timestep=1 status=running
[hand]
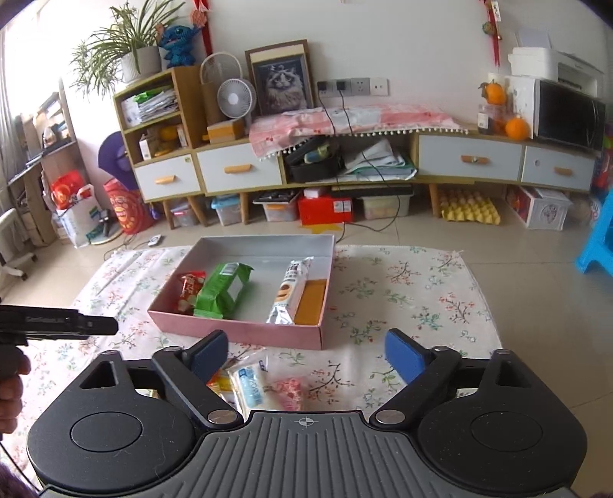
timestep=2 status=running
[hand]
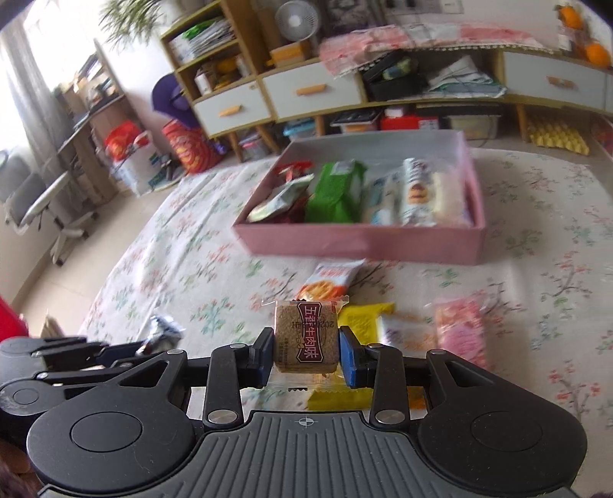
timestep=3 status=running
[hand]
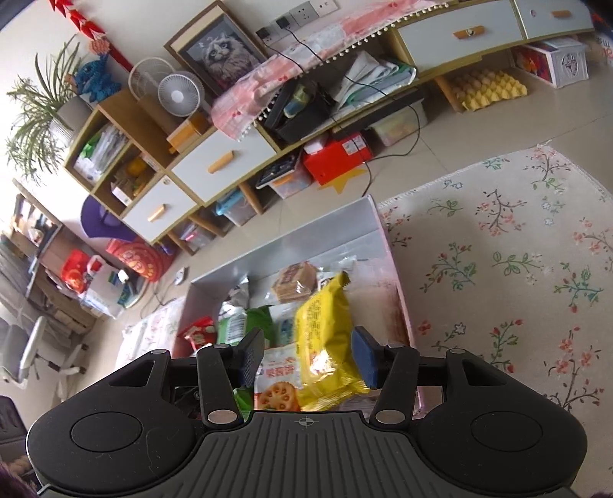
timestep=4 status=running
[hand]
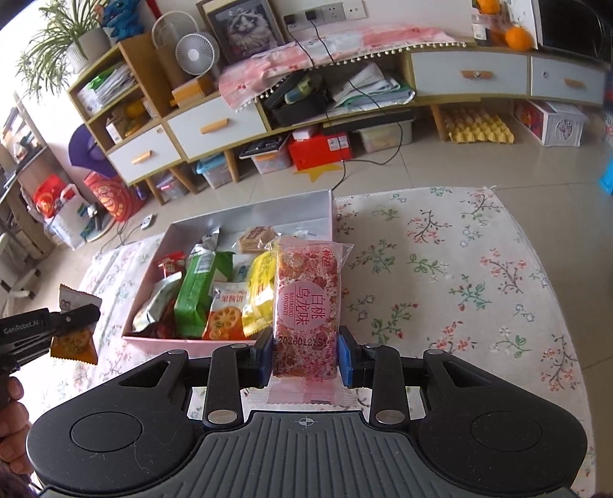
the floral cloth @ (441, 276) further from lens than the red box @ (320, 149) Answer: no
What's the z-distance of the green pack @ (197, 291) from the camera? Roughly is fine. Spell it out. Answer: eleven inches
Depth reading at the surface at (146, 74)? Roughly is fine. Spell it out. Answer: thirty-one inches
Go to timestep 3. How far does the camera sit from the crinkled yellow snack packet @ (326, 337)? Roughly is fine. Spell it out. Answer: seven inches
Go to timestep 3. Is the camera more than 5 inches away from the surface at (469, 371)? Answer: no
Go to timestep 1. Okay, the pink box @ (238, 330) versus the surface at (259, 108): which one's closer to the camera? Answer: the pink box @ (238, 330)
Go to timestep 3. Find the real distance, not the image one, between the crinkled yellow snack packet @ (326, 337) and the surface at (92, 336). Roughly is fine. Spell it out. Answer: ninety-five inches
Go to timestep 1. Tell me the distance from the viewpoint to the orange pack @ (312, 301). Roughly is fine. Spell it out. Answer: fifteen inches
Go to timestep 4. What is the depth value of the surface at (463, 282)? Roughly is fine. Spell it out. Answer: ten inches
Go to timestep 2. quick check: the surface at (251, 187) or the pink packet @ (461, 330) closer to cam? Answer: the pink packet @ (461, 330)
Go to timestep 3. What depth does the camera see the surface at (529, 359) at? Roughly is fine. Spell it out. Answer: five inches
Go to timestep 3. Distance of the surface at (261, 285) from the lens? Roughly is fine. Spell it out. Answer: thirteen inches
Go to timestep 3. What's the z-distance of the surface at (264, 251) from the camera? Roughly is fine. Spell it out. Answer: twelve inches
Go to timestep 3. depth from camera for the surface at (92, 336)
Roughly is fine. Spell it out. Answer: sixty-nine inches
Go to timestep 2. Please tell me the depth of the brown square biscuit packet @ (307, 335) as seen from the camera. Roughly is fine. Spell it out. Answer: five inches
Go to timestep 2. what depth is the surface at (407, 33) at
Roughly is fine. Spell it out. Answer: twenty-seven inches
